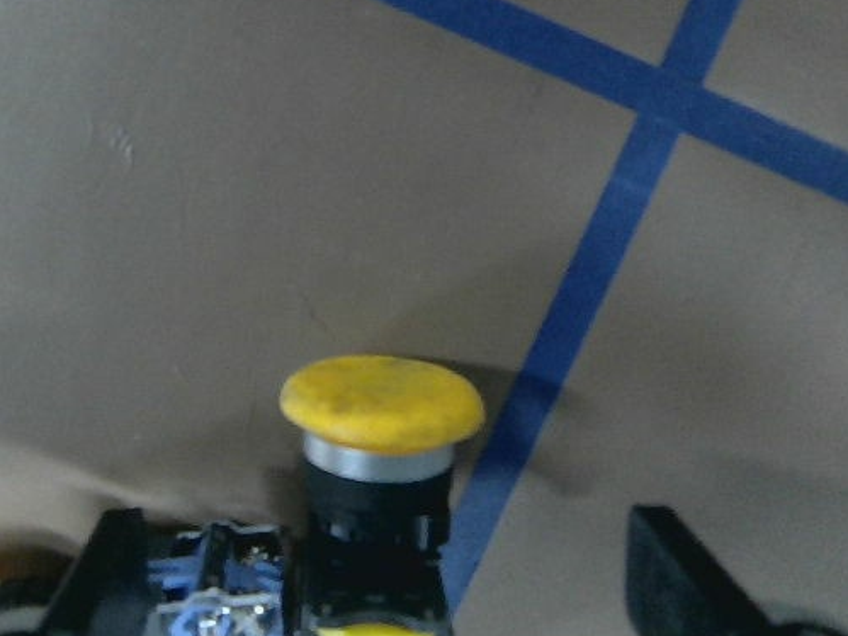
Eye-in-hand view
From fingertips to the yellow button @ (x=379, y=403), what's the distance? 3.5 cm.
